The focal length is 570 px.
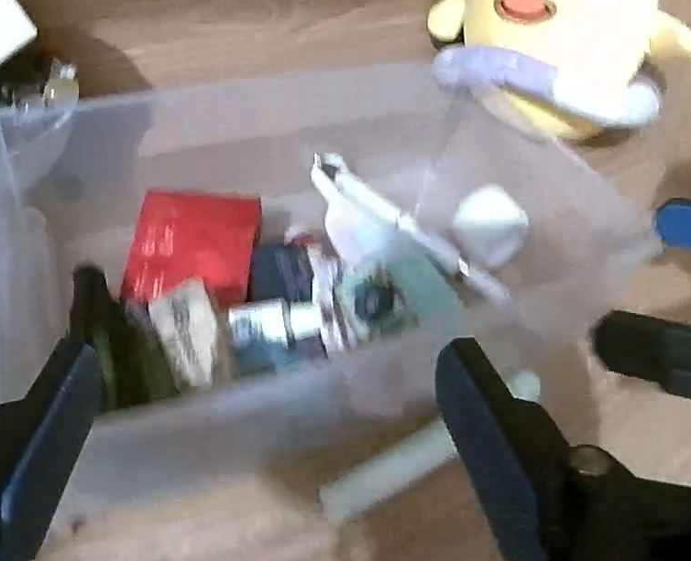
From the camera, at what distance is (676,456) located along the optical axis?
9.25 inches

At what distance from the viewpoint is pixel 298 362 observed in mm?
207

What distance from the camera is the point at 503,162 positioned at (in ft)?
0.978

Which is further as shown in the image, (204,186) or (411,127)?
(411,127)

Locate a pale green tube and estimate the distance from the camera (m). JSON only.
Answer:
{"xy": [389, 471], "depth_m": 0.205}

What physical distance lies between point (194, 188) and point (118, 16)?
0.132 meters

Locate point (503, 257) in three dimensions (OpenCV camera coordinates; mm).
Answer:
(85, -11, 295)

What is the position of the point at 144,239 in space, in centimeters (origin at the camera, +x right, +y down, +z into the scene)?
(-8.9, -1.7, 24.0)

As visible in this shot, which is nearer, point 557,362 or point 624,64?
point 557,362

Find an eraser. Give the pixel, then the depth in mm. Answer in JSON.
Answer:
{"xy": [187, 334], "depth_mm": 196}

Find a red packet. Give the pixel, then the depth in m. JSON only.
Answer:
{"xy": [191, 235], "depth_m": 0.244}

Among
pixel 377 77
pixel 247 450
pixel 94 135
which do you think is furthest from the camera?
pixel 377 77

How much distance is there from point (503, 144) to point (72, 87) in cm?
23.6

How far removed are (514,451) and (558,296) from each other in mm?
129

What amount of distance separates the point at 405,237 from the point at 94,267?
0.472 feet

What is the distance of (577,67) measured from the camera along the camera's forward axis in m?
0.323

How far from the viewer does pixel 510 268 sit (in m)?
0.303

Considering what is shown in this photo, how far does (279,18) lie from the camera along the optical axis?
0.364 m

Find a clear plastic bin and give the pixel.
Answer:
(43, 339)

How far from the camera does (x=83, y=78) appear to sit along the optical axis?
319 millimetres

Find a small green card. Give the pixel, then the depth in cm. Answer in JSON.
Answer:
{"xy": [364, 304], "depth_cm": 23.7}

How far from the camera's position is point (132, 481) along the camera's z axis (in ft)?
0.533
